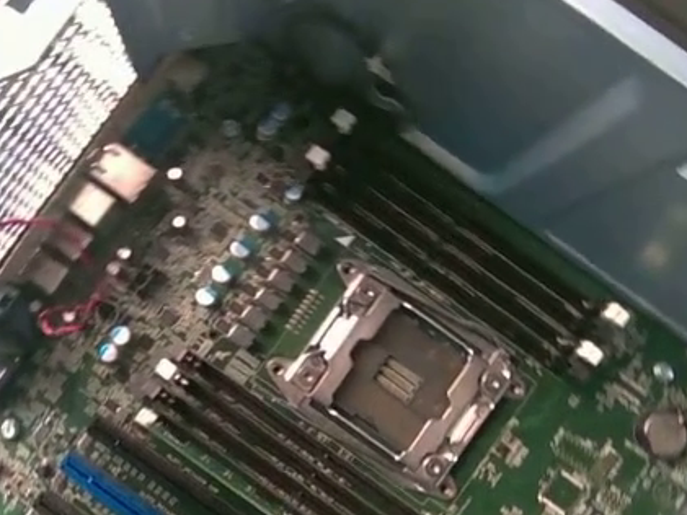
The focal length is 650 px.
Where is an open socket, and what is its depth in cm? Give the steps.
Location: (395, 382)
Endpoints: (318, 330), (481, 424)
Apparent size = sqrt((481 - 318)^2 + (424 - 330)^2) = 188 px
Physical size: about 8.4 cm
Depth = focal length * physical size / apparent size = 650 * 8.4 / 188 = 29.0 cm
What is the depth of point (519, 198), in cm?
27.9
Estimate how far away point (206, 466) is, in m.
0.291
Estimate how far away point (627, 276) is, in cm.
27.9
